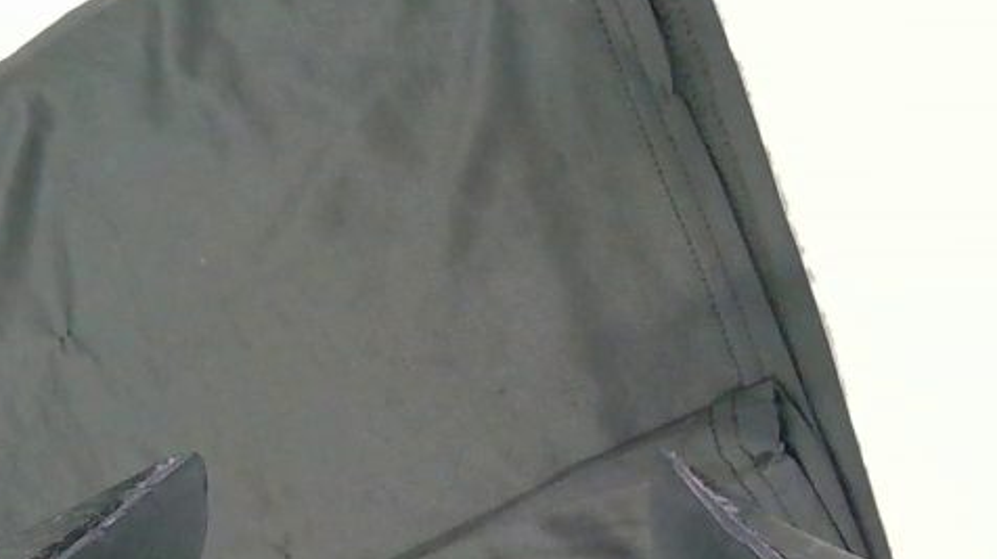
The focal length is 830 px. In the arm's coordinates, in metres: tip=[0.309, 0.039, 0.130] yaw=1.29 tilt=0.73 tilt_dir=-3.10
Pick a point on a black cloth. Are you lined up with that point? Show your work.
Black cloth: pixel (378, 210)
Spot straight below the gripper: (545, 363)
Gap right in the image ≈ -0.056 m
Gap up in the image ≈ 0.048 m
Image right, in the arm's axes = (cos(yaw), sin(yaw)) = (cos(1.29), sin(1.29)) = (0.277, 0.961)
Image up, in the arm's axes = (-sin(yaw), cos(yaw)) = (-0.961, 0.277)
Move = gap right × image right + gap up × image up = -0.056 × (0.277, 0.961) + 0.048 × (-0.961, 0.277) = (-0.062, -0.041) m
Target = tip + move = (0.309, 0.039) + (-0.062, -0.041) = (0.247, -0.002) m
Length of the move = √((-0.062)² + (-0.041)²) = 0.074 m
Lined up (within 0.02 m)? 0.074 ≥ 0.02, so no
